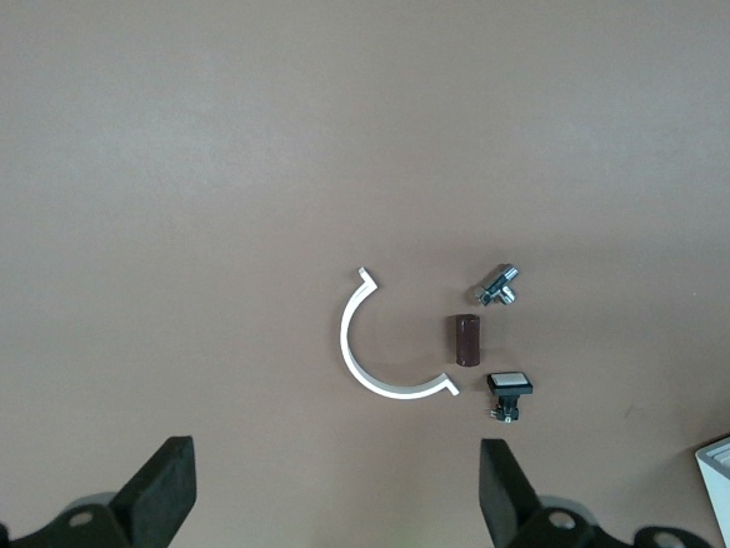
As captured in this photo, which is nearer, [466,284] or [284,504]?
[466,284]

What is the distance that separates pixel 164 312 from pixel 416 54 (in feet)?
1.42

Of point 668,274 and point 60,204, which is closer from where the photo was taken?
point 60,204

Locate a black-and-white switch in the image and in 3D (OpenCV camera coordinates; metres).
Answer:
[509, 392], at (0.180, 0.148, 0.600)

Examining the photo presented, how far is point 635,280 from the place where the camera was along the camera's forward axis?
2.015 feet

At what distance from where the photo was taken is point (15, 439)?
2.037 ft

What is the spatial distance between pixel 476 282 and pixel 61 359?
53.1 centimetres

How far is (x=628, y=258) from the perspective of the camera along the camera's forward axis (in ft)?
2.00

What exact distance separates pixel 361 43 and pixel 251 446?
0.52 m

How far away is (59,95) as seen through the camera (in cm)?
55.3

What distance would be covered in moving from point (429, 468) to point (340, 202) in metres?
0.37

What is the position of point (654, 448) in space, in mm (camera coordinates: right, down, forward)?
(400, 241, 656)

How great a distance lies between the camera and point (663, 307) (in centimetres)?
62.2

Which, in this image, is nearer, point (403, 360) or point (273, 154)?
point (273, 154)

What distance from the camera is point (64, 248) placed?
1.909ft

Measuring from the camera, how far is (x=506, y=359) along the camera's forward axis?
62.6 cm

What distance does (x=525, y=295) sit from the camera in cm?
61.2

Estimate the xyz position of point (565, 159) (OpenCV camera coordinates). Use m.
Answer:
(0.243, -0.138, 0.584)
